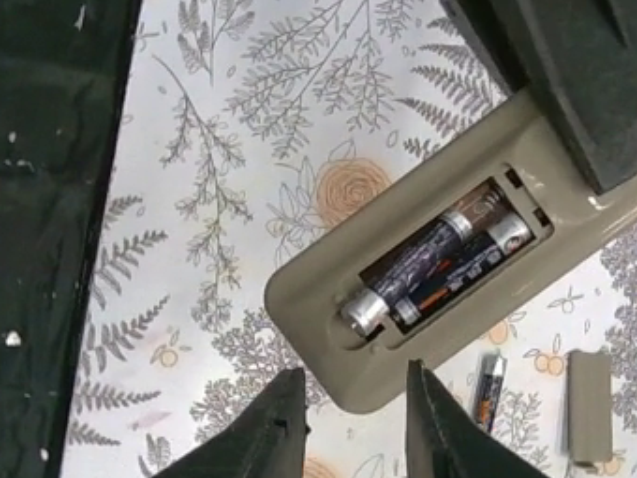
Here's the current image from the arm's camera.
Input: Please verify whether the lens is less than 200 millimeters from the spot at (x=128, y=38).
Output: no
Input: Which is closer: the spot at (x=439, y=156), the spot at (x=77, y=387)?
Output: spot at (x=439, y=156)
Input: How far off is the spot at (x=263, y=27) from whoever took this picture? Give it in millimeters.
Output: 365
